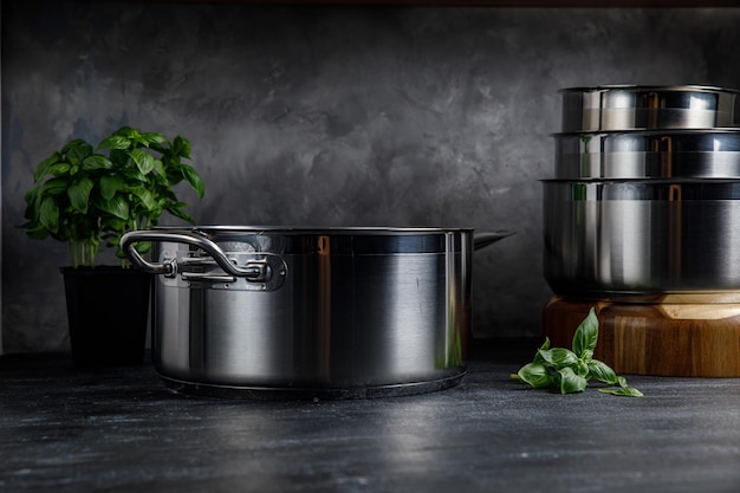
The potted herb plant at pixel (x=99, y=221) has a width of 0.15 meters.
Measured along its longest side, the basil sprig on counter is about 0.11 meters.
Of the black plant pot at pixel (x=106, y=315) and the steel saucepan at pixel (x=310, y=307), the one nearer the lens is the steel saucepan.
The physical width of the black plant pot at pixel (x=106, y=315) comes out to 0.09 meters.
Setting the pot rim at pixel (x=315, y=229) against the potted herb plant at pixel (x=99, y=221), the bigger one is the pot rim.
